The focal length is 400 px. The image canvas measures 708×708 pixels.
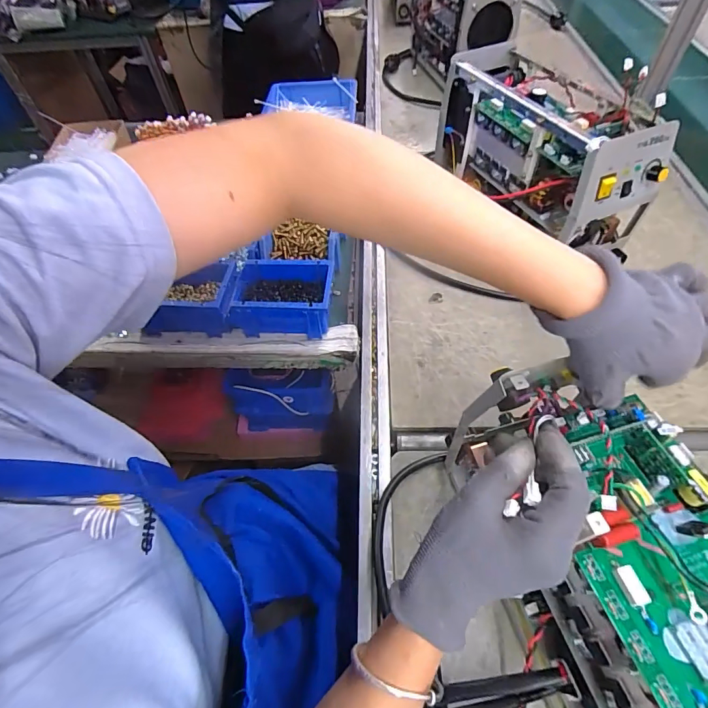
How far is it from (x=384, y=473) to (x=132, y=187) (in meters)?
0.42

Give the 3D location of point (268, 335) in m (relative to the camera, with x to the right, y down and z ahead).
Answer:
(-0.131, -0.028, 0.617)

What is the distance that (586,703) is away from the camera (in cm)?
34.1

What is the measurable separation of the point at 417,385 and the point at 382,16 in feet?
5.34

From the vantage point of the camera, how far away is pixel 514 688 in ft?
1.14

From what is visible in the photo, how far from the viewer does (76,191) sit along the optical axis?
20.4cm

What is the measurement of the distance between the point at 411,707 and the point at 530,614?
0.637ft

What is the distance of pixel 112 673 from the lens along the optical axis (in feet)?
0.65

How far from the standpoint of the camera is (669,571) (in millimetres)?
275

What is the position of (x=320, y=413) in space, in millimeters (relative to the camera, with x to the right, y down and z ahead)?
(-66, 116, 797)

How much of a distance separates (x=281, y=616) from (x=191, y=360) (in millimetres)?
372

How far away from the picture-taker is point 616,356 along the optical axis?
259 mm

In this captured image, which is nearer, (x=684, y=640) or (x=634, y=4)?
(x=684, y=640)

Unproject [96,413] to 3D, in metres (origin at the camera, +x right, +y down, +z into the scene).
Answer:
(-0.161, 0.037, 0.253)

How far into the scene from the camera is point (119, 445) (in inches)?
10.65

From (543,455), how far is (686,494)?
12.0cm

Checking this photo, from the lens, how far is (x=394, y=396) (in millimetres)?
562

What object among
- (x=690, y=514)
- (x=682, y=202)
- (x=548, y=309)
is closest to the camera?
(x=548, y=309)

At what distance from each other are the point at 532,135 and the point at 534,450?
0.50 meters

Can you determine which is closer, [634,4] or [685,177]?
[685,177]

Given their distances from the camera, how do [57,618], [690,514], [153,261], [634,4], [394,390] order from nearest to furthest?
1. [57,618]
2. [153,261]
3. [690,514]
4. [394,390]
5. [634,4]

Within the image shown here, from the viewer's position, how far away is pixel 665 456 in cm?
29.8

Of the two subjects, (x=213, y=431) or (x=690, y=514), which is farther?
(x=213, y=431)
